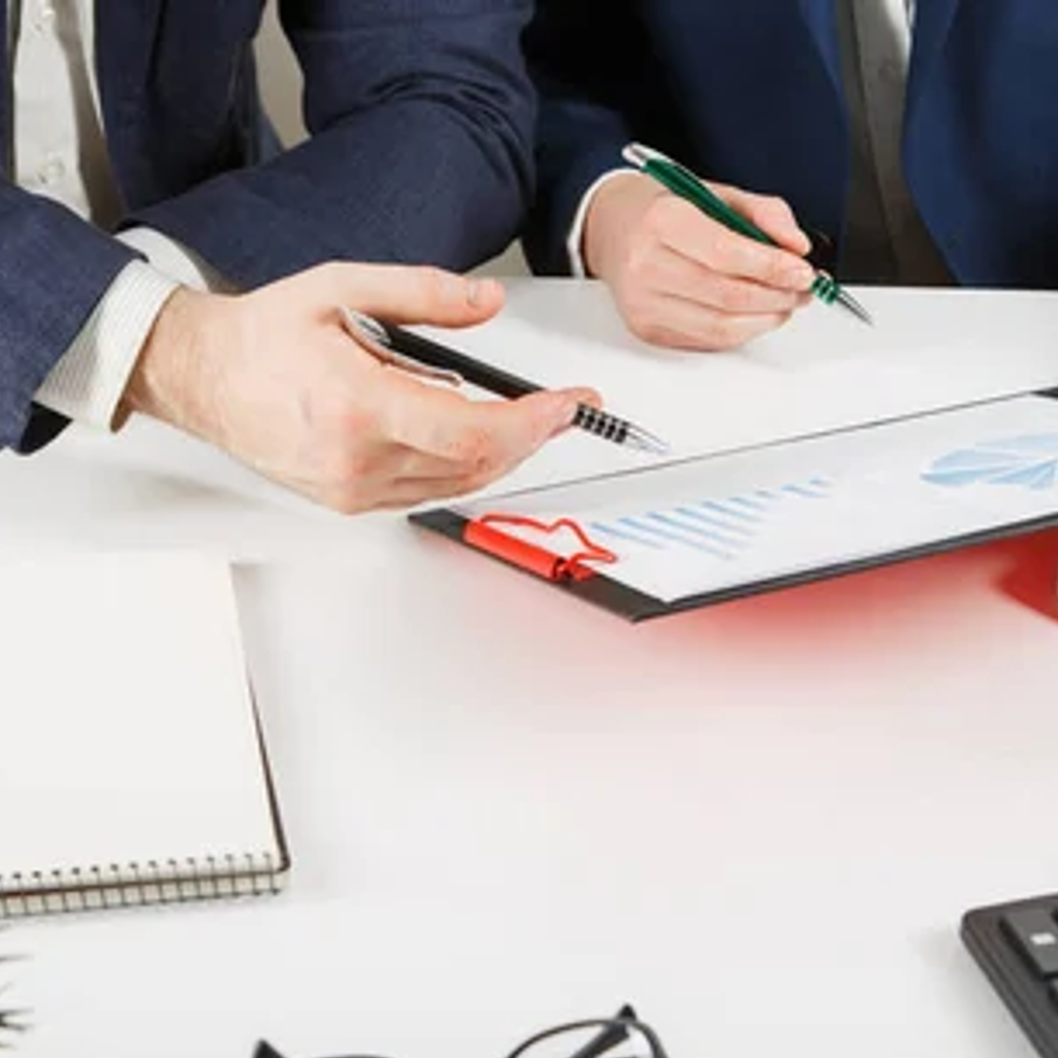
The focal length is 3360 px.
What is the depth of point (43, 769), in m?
1.04
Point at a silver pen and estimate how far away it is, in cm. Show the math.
Location: (482, 378)
Edges: (340, 312), (665, 451)
Apparent size = √((665 − 340)² + (451 − 312)²) = 353 px
Physical size ≈ 12.8 cm
Distance from the camera = focal length × physical size ÷ apparent size = 3360 × 12.8 ÷ 353 = 121.8 cm
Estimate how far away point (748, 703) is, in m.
1.12
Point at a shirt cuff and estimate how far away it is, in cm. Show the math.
Location: (115, 333)
Edges: (67, 416), (174, 243)
Apparent size = √((174 − 67)² + (416 − 243)²) = 203 px
Physical size ≈ 7.2 cm
Distance from the camera = focal length × physical size ÷ apparent size = 3360 × 7.2 ÷ 203 = 119.2 cm
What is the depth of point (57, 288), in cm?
118.4
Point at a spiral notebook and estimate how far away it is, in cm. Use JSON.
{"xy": [57, 731], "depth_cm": 105.5}
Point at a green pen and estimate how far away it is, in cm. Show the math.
Location: (731, 219)
Edges: (627, 146), (876, 323)
Apparent size = √((876 − 627)² + (323 − 146)²) = 305 px
Physical size ≈ 12.8 cm
Distance from the camera = focal length × physical size ÷ apparent size = 3360 × 12.8 ÷ 305 = 141.0 cm
